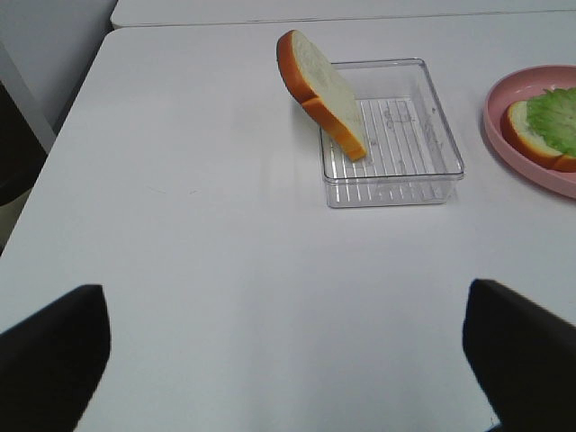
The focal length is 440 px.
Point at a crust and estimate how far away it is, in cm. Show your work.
Position in the image: (355, 148)
Endpoints: (278, 39), (352, 160)
Span in pixels = √((352 - 278)² + (160 - 39)²) = 142 px
Physical span ≈ 14.7 cm
Distance = focal length · physical span / span in pixels = 440 · 14.7 / 142 = 45.5 cm
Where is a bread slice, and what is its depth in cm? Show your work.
Position in the image: (310, 78)
Endpoints: (278, 40), (365, 142)
Span in pixels = √((365 - 278)² + (142 - 40)²) = 134 px
Physical span ≈ 14.3 cm
Distance = focal length · physical span / span in pixels = 440 · 14.3 / 134 = 47.0 cm
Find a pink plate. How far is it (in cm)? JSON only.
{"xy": [523, 85], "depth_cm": 54.9}
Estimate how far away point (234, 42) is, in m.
0.665
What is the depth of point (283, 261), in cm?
41.5
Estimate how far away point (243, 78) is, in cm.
60.5
